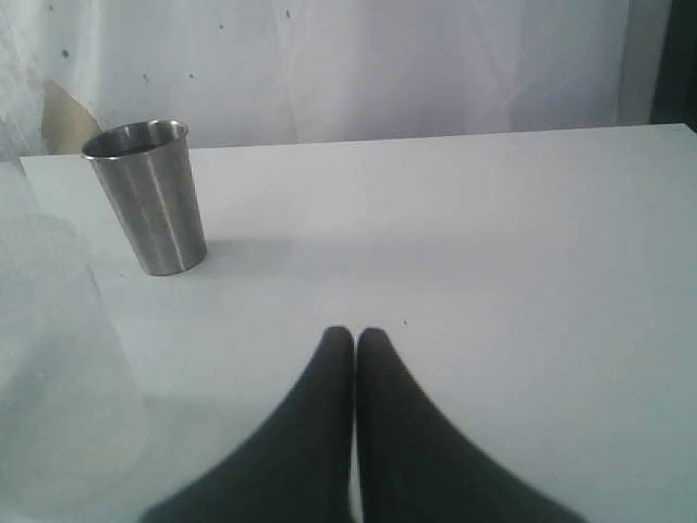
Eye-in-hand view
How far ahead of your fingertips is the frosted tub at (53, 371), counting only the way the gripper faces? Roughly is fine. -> Around 5 inches to go.
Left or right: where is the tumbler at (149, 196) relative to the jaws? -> Left for the tumbler at (149, 196).
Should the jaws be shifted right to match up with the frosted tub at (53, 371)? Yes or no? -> No
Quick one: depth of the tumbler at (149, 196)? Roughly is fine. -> The camera is 15 inches from the tumbler at (149, 196).
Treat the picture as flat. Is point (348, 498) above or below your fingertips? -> In the picture, point (348, 498) is below the fingertips.
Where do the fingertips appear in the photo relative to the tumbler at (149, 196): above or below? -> The fingertips appear below the tumbler at (149, 196) in the photo.
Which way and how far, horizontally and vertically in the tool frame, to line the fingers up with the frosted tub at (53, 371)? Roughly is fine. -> To center the frosted tub at (53, 371) on the tool axis, the gripper moves 5 inches to the left and 3 inches down.
